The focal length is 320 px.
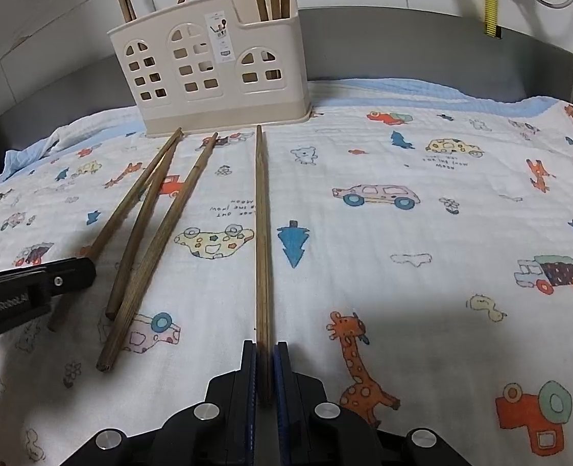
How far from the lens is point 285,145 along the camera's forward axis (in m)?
0.263

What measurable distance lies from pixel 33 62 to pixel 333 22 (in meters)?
0.482

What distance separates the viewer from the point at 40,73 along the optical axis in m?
0.364

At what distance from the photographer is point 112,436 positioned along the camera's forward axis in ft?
0.181

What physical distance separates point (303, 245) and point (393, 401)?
0.094m

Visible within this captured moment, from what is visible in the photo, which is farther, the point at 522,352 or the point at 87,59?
the point at 87,59

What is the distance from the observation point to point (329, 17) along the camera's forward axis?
0.322 metres

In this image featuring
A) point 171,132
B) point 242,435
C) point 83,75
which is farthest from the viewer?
point 83,75

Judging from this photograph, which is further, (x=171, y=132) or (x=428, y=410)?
(x=171, y=132)

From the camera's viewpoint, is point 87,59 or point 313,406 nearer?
point 313,406

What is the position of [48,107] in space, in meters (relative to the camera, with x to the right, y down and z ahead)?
(-0.386, -0.228, 0.383)

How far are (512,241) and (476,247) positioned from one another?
0.030 metres

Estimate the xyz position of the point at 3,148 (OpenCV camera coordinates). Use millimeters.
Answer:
(-553, -195, 422)

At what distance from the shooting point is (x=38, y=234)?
22.8 centimetres

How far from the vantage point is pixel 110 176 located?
0.280 m

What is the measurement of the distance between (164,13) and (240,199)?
205 mm

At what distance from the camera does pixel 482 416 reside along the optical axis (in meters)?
0.091

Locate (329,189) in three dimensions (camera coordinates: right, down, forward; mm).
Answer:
(29, -29, 208)

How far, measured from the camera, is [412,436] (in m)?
0.062

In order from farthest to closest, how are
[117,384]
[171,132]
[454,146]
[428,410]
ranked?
[171,132]
[454,146]
[117,384]
[428,410]

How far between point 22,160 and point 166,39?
0.391 m

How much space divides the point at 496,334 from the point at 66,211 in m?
0.340

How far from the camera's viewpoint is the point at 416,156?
0.232 metres
